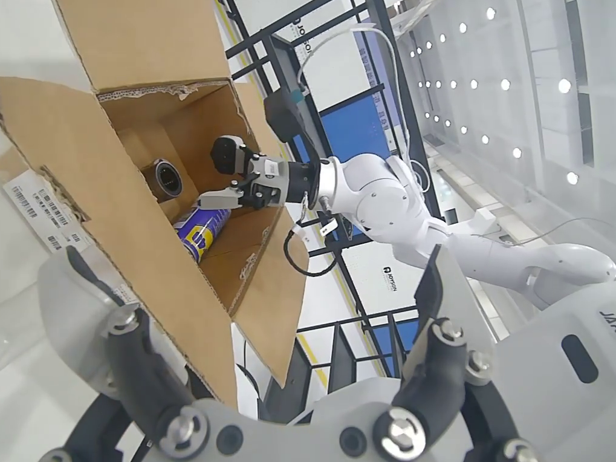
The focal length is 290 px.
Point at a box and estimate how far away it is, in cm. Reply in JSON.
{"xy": [142, 30], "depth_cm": 26.5}
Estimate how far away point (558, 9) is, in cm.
318.2
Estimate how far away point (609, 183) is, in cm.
348.1
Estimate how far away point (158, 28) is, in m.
0.290
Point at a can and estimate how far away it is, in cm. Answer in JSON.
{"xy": [198, 227], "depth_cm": 43.3}
